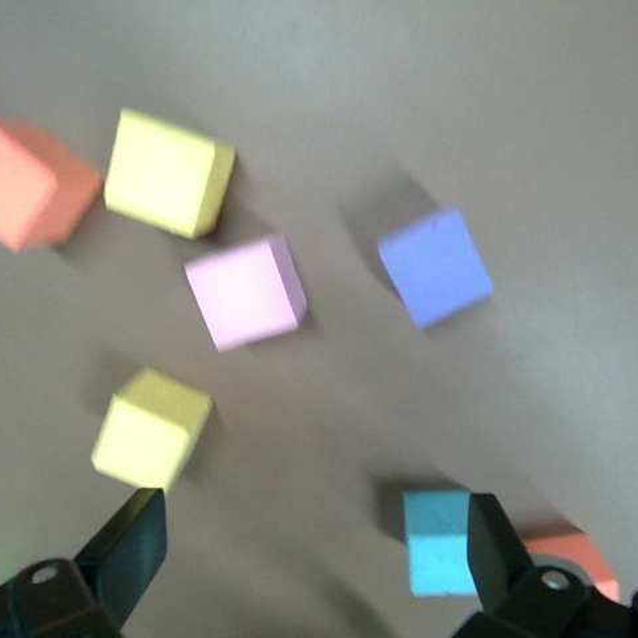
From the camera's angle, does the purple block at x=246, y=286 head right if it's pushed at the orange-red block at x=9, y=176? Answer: no
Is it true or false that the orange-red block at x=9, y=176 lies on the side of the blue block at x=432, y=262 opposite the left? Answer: false
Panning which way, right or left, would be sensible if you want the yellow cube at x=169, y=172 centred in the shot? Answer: left
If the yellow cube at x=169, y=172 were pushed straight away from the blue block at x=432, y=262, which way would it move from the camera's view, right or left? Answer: left
